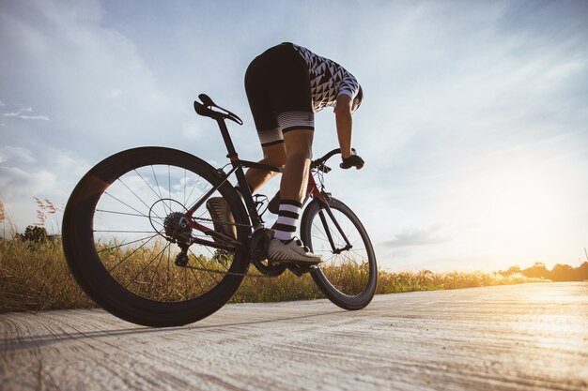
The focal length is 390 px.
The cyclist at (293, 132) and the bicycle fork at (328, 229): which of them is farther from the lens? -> That's the bicycle fork.
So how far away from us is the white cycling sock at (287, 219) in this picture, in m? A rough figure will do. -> Roughly 1.70m.
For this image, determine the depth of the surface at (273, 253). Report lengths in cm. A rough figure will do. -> About 161cm.
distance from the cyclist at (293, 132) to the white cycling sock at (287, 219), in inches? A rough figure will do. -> Best guess: 15in.
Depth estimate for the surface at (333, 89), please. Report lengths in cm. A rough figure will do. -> Depth: 206cm.
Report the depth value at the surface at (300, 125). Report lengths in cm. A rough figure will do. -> It's roughly 175cm from the lens.
